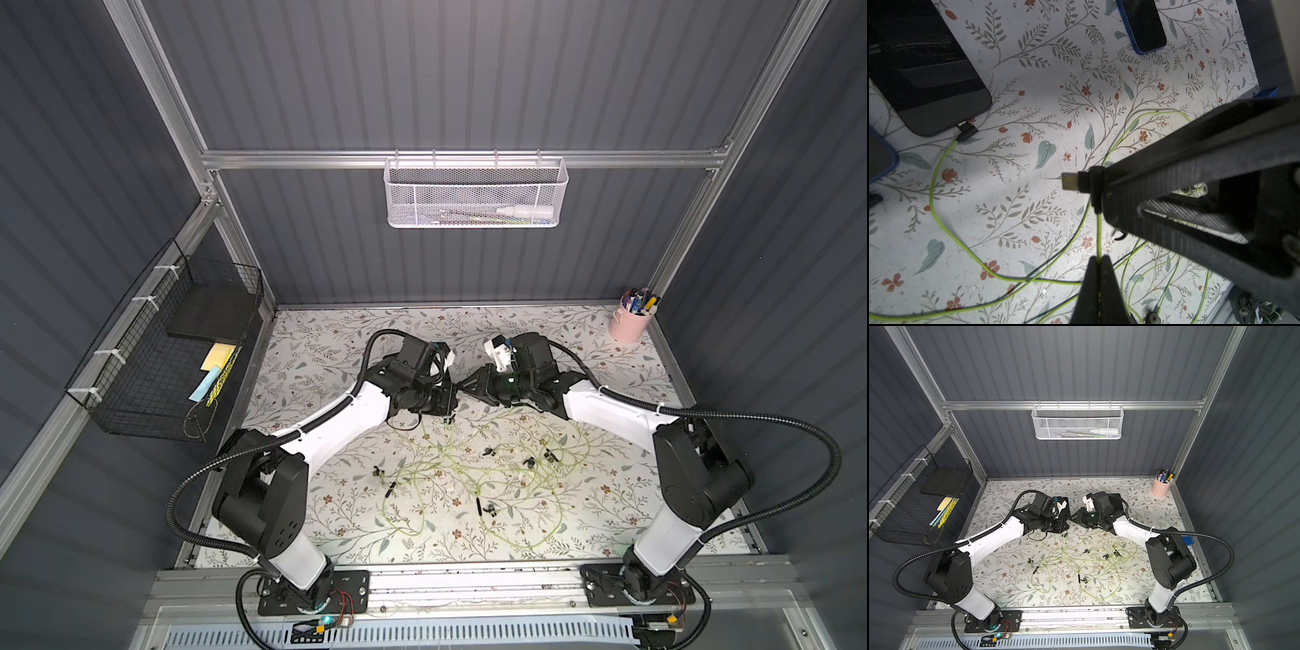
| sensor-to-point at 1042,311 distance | 7.9 inches |
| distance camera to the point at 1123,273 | 9.5 inches |
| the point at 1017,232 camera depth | 7.8 inches |
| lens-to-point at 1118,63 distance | 10.4 inches |
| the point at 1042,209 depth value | 8.2 inches |
